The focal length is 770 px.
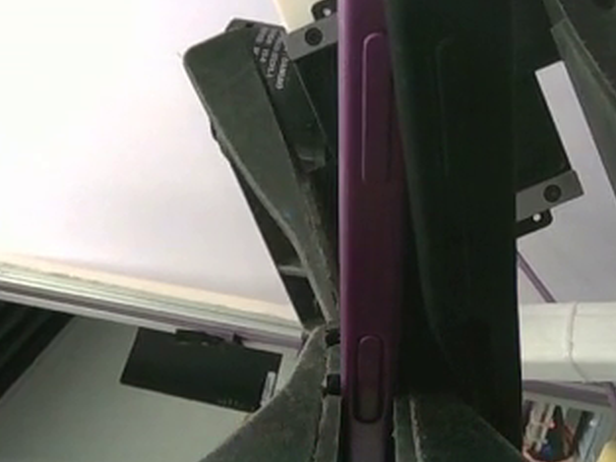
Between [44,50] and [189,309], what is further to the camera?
[189,309]

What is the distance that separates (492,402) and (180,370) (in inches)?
38.79

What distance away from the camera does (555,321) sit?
1.788 ft

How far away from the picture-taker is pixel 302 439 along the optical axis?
90 millimetres

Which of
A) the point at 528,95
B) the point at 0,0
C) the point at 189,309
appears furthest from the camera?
the point at 189,309

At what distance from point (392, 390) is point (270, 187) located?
0.12 meters

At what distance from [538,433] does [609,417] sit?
395mm

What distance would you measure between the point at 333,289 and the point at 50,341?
12.779ft

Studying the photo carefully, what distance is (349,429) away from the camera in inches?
4.33

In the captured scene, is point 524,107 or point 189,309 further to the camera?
point 189,309

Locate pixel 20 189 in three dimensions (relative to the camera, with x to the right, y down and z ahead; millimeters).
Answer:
(-325, -47, 912)

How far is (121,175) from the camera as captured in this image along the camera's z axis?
876 mm

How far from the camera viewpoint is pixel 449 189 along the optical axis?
96 millimetres

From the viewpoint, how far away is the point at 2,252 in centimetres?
95.8

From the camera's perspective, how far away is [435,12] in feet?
0.28

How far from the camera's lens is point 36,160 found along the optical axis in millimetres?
890

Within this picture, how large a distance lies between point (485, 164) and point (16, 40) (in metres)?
0.82

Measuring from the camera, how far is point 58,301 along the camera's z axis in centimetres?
93.9

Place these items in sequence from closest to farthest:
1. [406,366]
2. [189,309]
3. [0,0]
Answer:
[406,366] < [0,0] < [189,309]

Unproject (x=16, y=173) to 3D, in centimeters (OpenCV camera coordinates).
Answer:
(-32.7, -6.4, 90.4)

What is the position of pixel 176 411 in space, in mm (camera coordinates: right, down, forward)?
(-597, 830, 3595)

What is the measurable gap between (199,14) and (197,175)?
17.4 cm

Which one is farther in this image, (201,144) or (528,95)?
(201,144)
